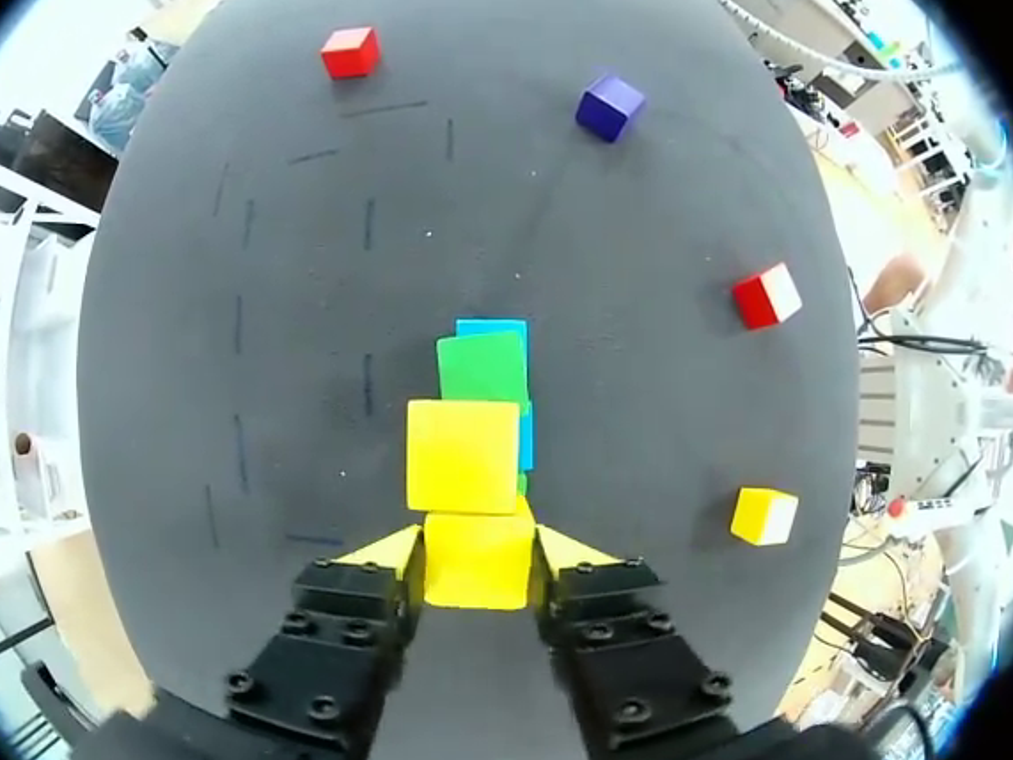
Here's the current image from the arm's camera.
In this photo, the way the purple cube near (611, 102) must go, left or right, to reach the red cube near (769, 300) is right.
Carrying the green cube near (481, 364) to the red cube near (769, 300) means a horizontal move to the right in the frame.
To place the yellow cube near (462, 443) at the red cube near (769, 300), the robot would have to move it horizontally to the right in the image.
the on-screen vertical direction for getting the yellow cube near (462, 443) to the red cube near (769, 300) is up
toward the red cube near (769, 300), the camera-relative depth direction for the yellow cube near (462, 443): farther
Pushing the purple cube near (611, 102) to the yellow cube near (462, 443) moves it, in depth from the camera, closer
